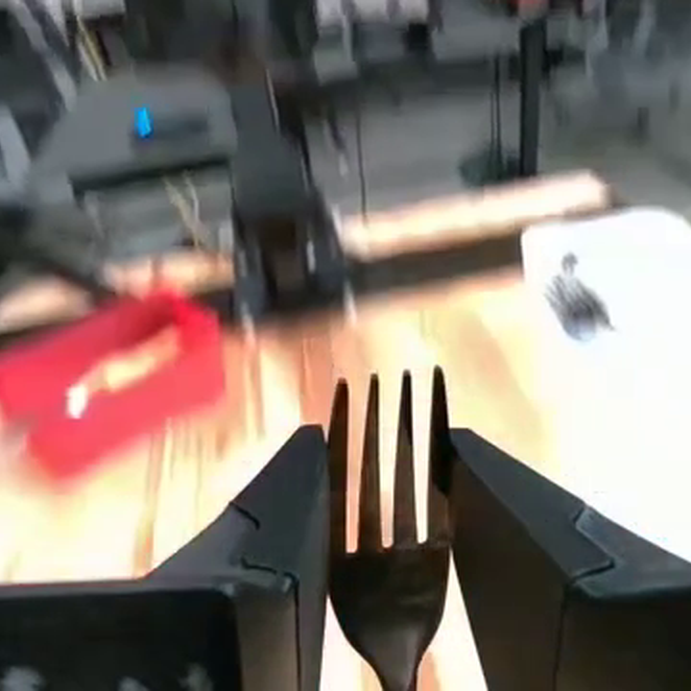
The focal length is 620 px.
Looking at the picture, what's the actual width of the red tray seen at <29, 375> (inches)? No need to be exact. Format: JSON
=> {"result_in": 7}
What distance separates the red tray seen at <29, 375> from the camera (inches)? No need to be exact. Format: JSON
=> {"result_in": 22}
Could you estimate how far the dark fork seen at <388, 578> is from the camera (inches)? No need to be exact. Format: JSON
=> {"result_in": 4}
